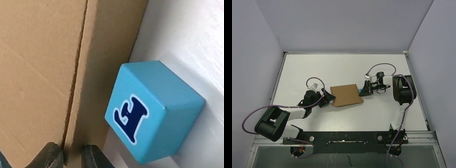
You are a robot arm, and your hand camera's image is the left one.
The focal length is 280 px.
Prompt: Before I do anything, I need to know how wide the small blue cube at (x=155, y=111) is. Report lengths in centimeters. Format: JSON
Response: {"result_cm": 3.5}

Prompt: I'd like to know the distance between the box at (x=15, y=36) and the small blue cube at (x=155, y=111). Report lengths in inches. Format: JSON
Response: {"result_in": 3.6}

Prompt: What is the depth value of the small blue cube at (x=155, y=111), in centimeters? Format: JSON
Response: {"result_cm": 9.8}

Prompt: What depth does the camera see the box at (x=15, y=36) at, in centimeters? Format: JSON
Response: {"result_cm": 15.3}

